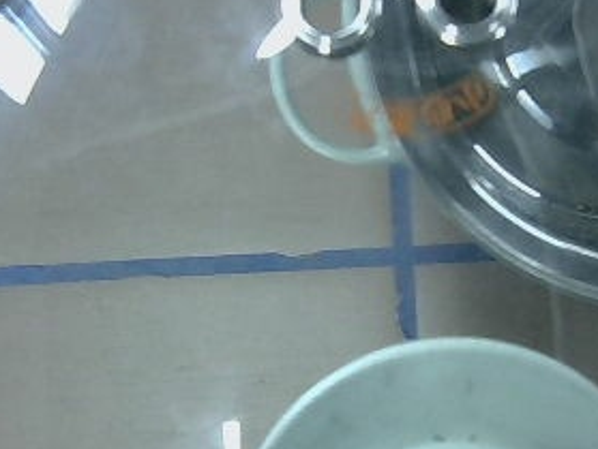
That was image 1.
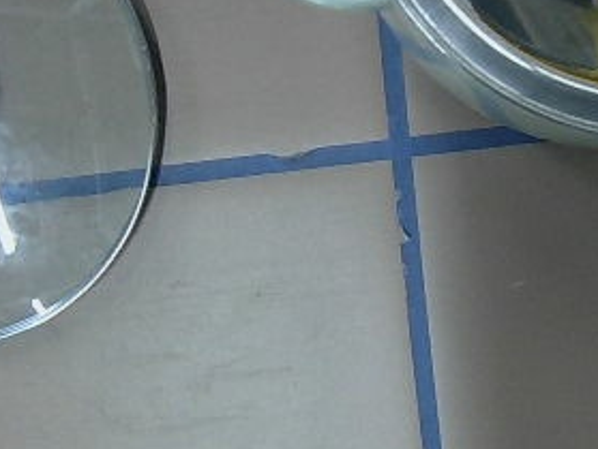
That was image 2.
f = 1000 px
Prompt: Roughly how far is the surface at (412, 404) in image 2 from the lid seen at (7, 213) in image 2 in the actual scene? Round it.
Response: around 22 centimetres

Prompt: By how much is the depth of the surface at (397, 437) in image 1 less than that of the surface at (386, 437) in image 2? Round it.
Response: 35 centimetres

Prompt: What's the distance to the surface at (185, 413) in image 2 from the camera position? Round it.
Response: around 51 centimetres

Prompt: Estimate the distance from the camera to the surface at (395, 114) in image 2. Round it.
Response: around 48 centimetres

